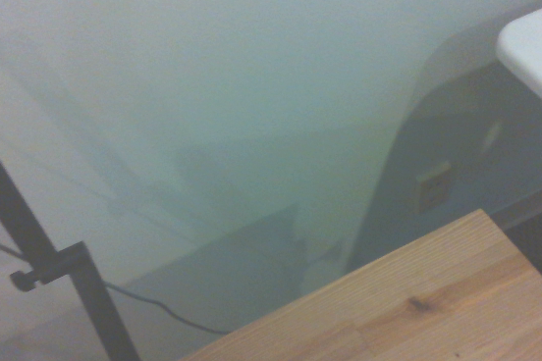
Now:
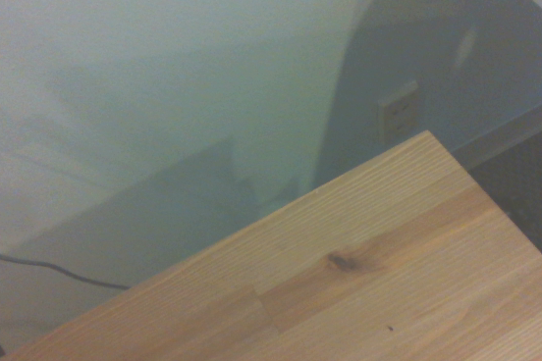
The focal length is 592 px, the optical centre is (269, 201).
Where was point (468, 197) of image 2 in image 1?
[512, 261]
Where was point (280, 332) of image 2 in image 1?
[374, 354]
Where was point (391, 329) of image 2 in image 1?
[458, 355]
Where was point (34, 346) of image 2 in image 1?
[189, 358]
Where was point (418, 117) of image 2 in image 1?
[448, 191]
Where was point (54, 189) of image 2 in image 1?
[157, 241]
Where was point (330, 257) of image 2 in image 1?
[410, 301]
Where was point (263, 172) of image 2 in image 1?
[317, 233]
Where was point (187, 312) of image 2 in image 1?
[303, 337]
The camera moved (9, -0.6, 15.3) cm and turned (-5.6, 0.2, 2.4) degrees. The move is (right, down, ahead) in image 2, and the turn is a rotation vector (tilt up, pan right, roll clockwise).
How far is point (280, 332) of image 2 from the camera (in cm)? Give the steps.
Match in image 1: (374, 354)
Lens distortion: small
Without the rotation = (374, 354) rotated by (5.6, -0.2, -2.4) degrees = (375, 289)
Parallax in x = 375 - 280 = 95 px
Pixels from centre = 375 - 269 = 106 px
Depth = (focal length * move right - pixels from centre * move ahead) / parallax = (592 * 9 - 106 * 15.3) / 95 = (5328 - 1621.8) / 95 = 3706.2 / 95 = 39.0 cm
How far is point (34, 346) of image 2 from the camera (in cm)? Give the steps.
Match in image 1: (189, 358)
Lens distortion: small
Without the rotation = (189, 358) rotated by (5.6, -0.2, -2.4) degrees = (194, 301)
Parallax in x = 194 - 34 = 160 px
Pixels from centre = 194 - 269 = -75 px
Depth = (focal length * move right - pixels from centre * move ahead) / parallax = (592 * 9 - (-75) * 15.3) / 160 = (5328 - (-1147.5)) / 160 = 6475.5 / 160 = 40.5 cm
